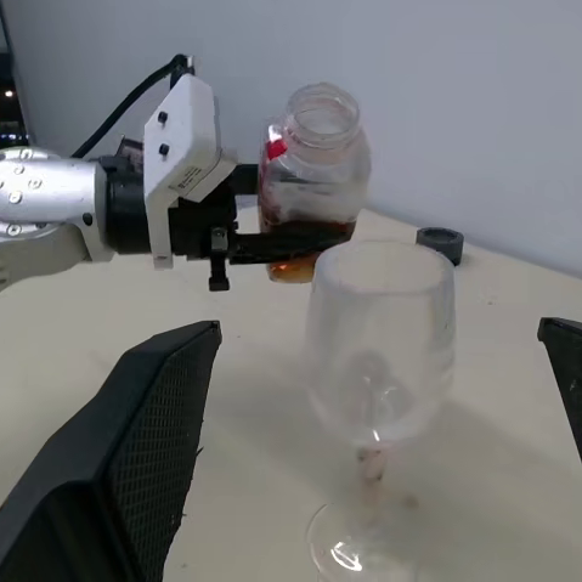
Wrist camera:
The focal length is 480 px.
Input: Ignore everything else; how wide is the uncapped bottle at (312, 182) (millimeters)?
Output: Maybe 60 millimeters.
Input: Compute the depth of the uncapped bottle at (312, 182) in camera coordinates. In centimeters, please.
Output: Depth: 25.7 centimeters.
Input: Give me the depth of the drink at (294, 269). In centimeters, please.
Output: Somewhere near 29.6 centimeters.
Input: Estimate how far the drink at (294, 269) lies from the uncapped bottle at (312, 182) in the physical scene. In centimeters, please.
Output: I get 6.0 centimeters.
